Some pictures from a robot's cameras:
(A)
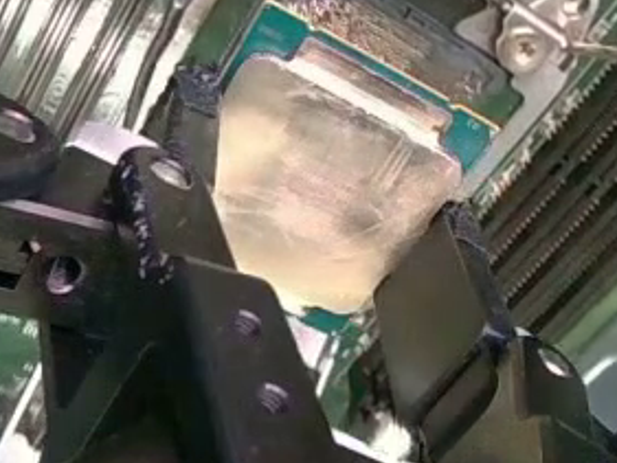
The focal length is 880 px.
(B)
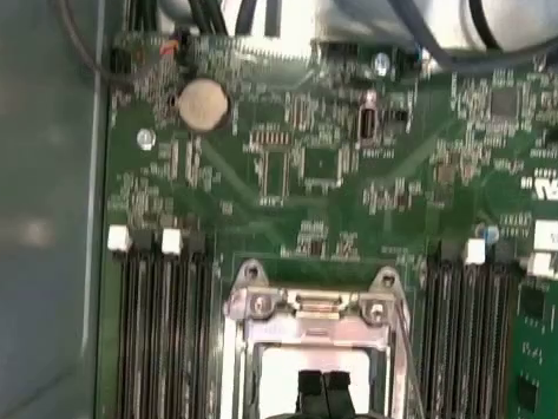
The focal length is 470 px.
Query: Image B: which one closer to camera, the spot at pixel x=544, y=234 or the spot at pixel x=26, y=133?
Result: The spot at pixel x=26, y=133.
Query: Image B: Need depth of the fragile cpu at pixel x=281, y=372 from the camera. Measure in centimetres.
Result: About 18.4 cm.
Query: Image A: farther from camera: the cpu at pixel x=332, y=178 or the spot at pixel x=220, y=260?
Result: The cpu at pixel x=332, y=178.
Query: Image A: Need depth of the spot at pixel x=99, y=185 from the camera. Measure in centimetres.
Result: About 11.2 cm.
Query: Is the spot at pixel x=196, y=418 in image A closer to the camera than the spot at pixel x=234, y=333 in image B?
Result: Yes.
